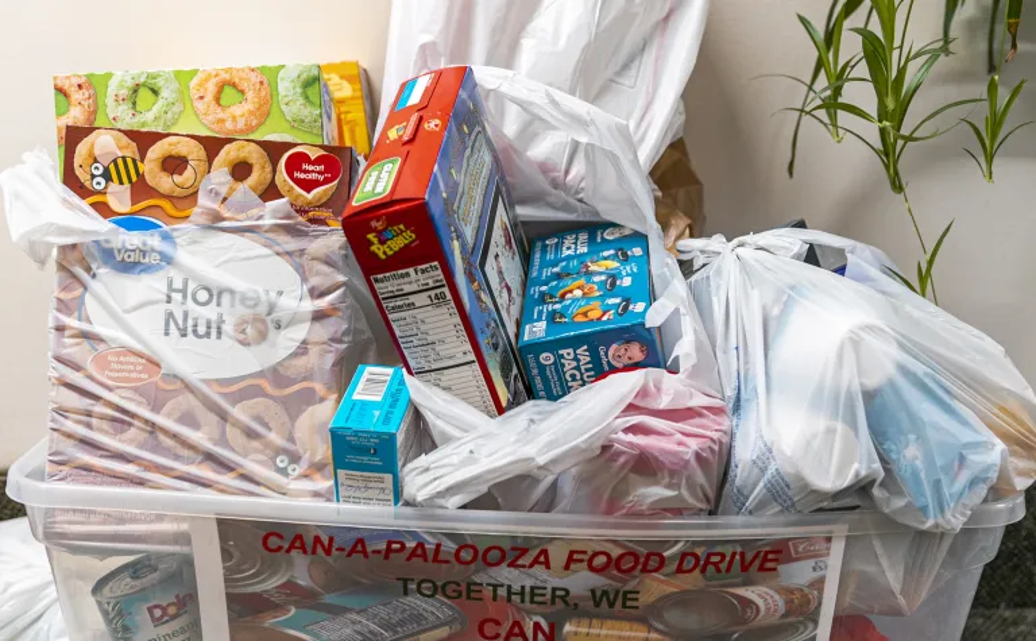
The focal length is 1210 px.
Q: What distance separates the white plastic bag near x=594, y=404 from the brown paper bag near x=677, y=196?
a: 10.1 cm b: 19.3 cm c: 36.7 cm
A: c
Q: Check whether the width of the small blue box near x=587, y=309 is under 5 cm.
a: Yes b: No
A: b
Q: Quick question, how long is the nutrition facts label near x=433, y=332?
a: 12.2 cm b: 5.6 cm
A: a
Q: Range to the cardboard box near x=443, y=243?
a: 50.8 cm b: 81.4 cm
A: b
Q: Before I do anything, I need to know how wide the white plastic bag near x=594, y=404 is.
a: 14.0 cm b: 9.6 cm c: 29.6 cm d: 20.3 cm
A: c
